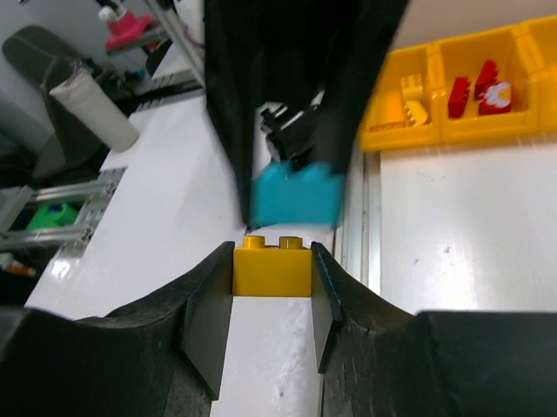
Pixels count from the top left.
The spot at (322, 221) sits 6 inches from the camera.
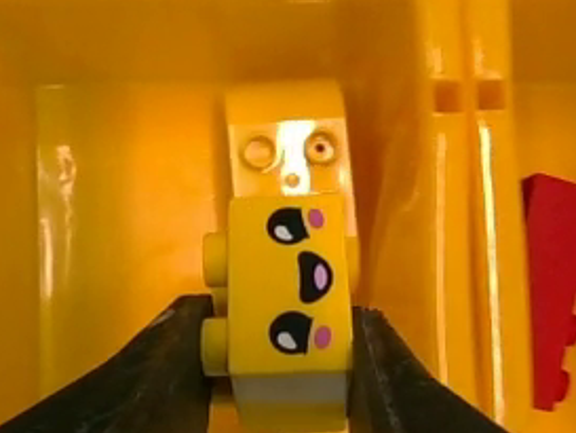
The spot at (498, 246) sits 7 inches from the camera.
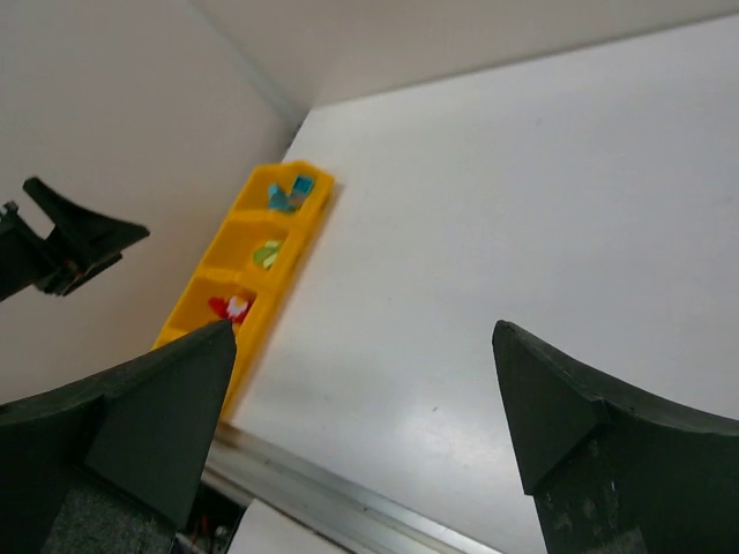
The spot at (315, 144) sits 38 inches from the camera.
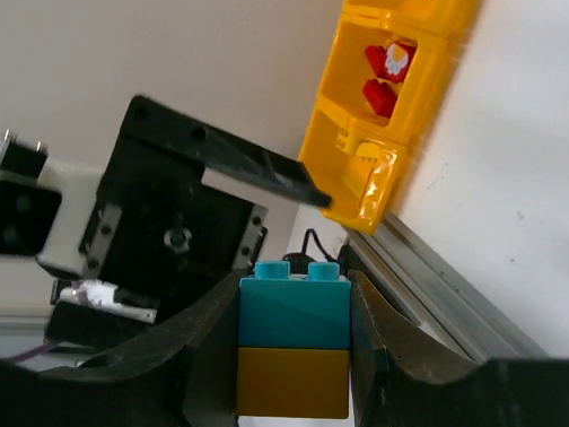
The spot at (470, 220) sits 17 inches from the camera.
